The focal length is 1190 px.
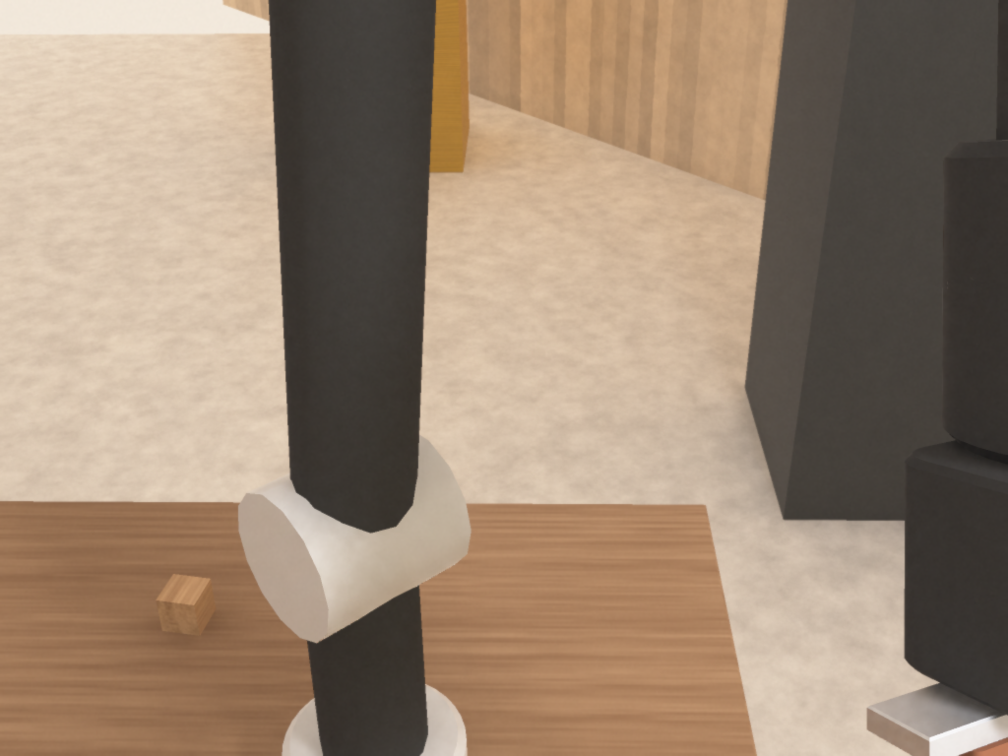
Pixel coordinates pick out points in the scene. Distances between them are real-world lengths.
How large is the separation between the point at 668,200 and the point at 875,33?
166.7 cm

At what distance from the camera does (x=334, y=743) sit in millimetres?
539

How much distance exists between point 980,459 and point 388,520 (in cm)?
26.9

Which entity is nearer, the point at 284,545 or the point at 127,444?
the point at 284,545

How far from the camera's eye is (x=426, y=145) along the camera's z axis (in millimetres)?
390

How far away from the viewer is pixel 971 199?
0.790 ft

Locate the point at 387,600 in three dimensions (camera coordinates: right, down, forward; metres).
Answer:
(-0.048, 0.093, 0.493)

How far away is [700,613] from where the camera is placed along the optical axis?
0.688 metres

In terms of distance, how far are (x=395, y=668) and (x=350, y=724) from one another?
0.036 metres

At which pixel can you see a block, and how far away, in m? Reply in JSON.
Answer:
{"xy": [186, 604], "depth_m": 0.666}

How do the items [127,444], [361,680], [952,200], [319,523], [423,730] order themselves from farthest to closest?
[127,444]
[423,730]
[361,680]
[319,523]
[952,200]

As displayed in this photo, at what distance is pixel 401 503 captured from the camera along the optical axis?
1.550 ft

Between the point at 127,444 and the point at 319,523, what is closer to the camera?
the point at 319,523

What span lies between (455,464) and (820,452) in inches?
26.12

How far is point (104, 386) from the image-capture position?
8.104 ft

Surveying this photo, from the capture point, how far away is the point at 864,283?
1821 mm

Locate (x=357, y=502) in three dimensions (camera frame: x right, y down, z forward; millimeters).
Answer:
(-57, 48, 459)

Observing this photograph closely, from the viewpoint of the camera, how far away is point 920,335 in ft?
6.119
